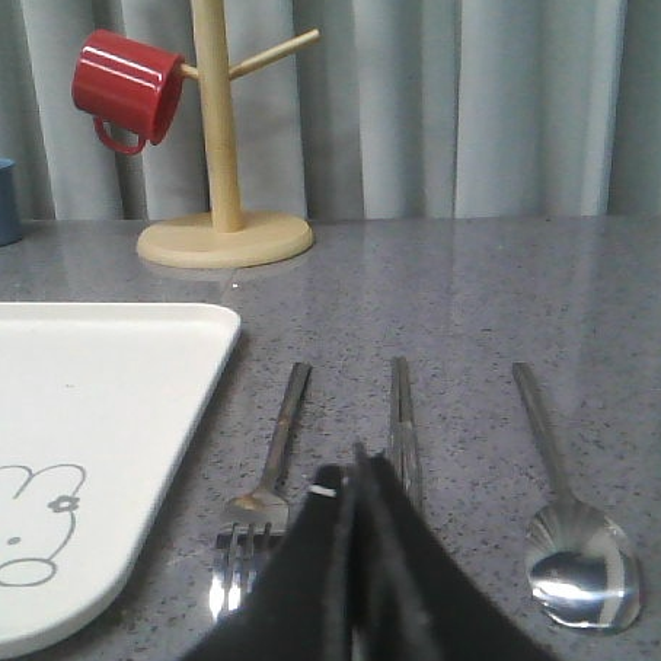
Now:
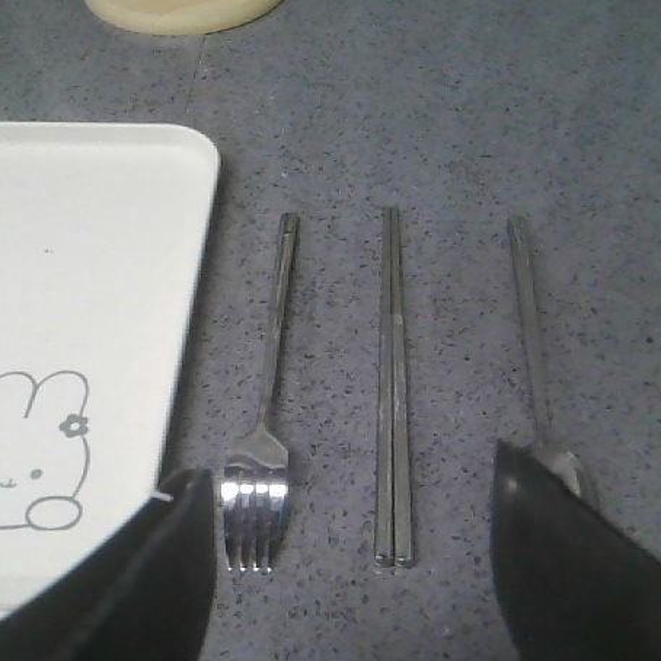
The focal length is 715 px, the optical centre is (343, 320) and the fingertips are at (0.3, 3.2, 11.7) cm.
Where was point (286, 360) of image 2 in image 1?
[292, 458]
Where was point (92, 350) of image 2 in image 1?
[95, 450]
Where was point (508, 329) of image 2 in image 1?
[521, 438]
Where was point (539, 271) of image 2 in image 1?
[547, 399]
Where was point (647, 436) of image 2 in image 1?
out of view
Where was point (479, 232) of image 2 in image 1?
[485, 374]
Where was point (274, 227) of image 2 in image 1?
[287, 372]
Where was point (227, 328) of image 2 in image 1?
[235, 437]
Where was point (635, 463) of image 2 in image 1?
out of view
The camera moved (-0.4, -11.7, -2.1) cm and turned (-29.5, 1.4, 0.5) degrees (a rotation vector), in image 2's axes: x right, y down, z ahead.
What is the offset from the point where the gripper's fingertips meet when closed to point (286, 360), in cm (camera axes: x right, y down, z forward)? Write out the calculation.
Same point in image 1: (292, 458)
Lens distortion: small
Corrected for the turn = (292, 458) rotated by (29.5, -1.4, -0.5) degrees = (271, 80)
Shift in y = 80 − 360 = -280 px
Pixels from centre = 80 − 320 = -240 px
Depth = (focal length × move down − pixels from centre × move ahead) ÷ shift = (715 × (-11.7) − (-240) × (-2.1)) ÷ (-280) = (-8365.5 − 504) ÷ (-280) = -8869.5 ÷ (-280) = 31.7 cm
Right of the camera = (x − centre x) × depth ÷ focal length = (286 − 343) × 31.7 ÷ 715 = -2.5 cm
Down from the camera = (y − centre y) × depth ÷ focal length = (360 − 320) × 31.7 ÷ 715 = 1.8 cm
From the fingertips = (right, down, depth) − fingertips = (-2.5, 1.8, 31.7) − (0.3, 3.2, 11.7) = (-2.8, -1.4, 20.0) cm
Between the fingers? no
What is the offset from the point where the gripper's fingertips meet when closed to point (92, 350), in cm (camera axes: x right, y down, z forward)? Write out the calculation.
Same point in image 1: (95, 450)
Lens distortion: small
Corrected for the turn = (95, 450) rotated by (29.5, -1.4, -0.5) degrees = (64, 73)
Shift in y = 73 − 350 = -277 px
Pixels from centre = 73 − 320 = -247 px
Depth = (focal length × move down − pixels from centre × move ahead) ÷ shift = (715 × (-11.7) − (-247) × (-2.1)) ÷ (-277) = (-8365.5 − 518.7) ÷ (-277) = -8884.2 ÷ (-277) = 32.1 cm
Right of the camera = (x − centre x) × depth ÷ focal length = (92 − 343) × 32.1 ÷ 715 = -11.3 cm
Down from the camera = (y − centre y) × depth ÷ focal length = (350 − 320) × 32.1 ÷ 715 = 1.3 cm
From the fingertips = (right, down, depth) − fingertips = (-11.3, 1.3, 32.1) − (0.3, 3.2, 11.7) = (-11.6, -1.9, 20.4) cm
Between the fingers? no
